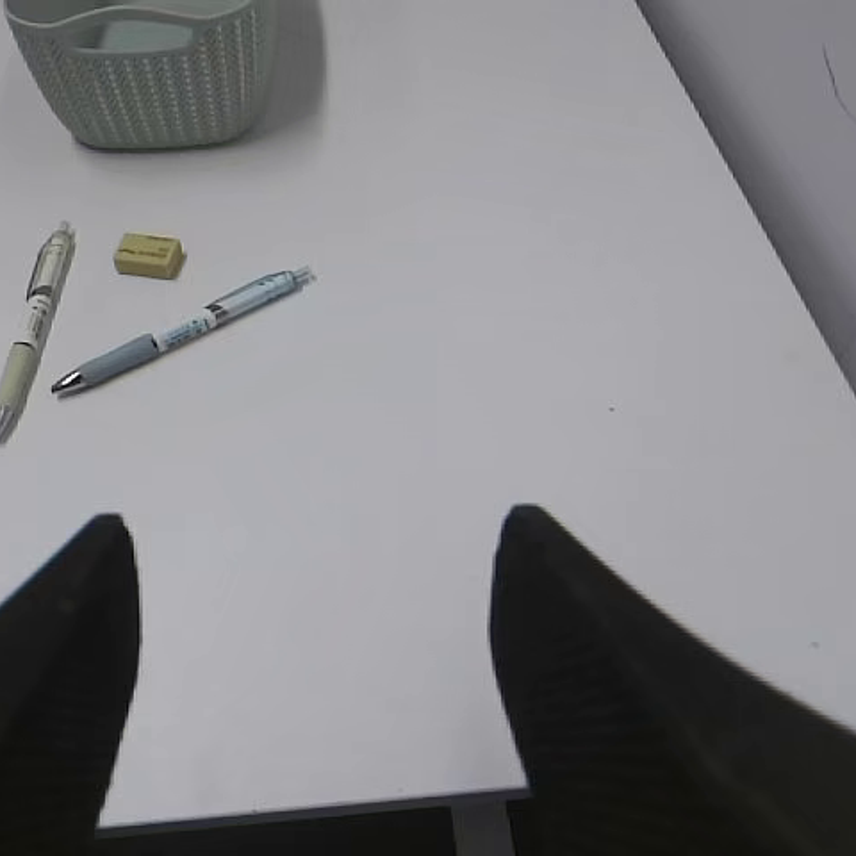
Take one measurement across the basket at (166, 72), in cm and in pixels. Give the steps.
Physical size ≈ 13.3 cm
Opposite edges: (32, 74), (270, 74)
Apparent size = 270 - 32 = 238 px
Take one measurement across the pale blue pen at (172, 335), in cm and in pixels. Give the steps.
Physical size ≈ 14.5 cm
Opposite edges: (53, 393), (310, 268)
Apparent size = √((310 - 53)² + (393 - 268)²) = 286 px
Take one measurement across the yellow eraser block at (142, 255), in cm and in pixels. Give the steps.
Physical size ≈ 3.5 cm
Opposite edges: (117, 252), (182, 260)
Apparent size = √((182 - 117)² + (260 - 252)²) = 65 px
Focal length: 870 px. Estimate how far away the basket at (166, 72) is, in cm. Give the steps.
Distance = focal length · physical size / apparent size = 870 · 13.3 / 238 = 48.6 cm
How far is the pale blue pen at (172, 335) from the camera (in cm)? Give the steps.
Distance = focal length · physical size / apparent size = 870 · 14.5 / 286 = 44.1 cm
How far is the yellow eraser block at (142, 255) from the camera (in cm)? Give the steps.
Distance = focal length · physical size / apparent size = 870 · 3.5 / 65 = 46.8 cm
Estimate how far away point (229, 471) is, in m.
0.390
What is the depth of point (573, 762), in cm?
9.1
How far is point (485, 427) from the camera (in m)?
0.398
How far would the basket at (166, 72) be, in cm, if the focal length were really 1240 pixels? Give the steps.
Distance = focal length · physical size / apparent size = 1240 · 13.3 / 238 = 69.3 cm
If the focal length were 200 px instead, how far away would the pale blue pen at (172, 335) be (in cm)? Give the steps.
Distance = focal length · physical size / apparent size = 200 · 14.5 / 286 = 10.1 cm
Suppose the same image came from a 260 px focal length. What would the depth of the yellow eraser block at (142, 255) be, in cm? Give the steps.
Distance = focal length · physical size / apparent size = 260 · 3.5 / 65 = 14.0 cm
